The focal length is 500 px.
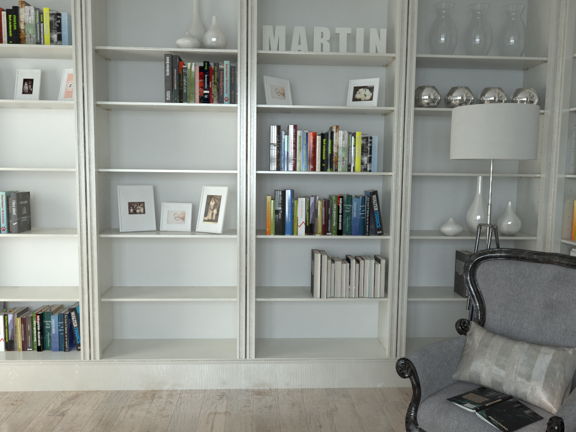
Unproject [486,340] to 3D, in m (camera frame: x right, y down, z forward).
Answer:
(0.92, 0.57, 2.30)

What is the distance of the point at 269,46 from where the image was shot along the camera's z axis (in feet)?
11.1

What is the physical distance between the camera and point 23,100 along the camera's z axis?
3.01 m

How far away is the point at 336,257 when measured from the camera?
3.38 metres

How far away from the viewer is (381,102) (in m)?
3.45

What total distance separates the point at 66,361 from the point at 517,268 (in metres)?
2.68

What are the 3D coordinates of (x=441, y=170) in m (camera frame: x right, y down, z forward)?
(1.08, -0.32, 3.51)

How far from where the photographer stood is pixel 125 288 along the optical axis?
340 centimetres

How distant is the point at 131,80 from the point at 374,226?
1.89m

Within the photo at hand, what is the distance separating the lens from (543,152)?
318cm

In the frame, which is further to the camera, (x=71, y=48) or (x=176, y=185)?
(x=176, y=185)

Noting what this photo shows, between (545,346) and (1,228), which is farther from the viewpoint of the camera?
(1,228)

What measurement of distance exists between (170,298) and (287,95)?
4.94 feet

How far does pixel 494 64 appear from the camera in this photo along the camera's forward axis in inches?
130

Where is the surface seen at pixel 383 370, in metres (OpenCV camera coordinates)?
(0.62, 1.00, 3.23)

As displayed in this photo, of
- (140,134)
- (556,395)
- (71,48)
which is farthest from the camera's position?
(140,134)

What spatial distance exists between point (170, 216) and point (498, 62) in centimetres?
237

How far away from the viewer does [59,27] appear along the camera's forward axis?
310cm

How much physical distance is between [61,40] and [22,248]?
1.41 meters

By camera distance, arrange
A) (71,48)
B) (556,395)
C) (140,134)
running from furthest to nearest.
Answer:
(140,134)
(71,48)
(556,395)

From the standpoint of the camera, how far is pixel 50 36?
3.10 m

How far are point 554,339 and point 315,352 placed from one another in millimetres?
1519
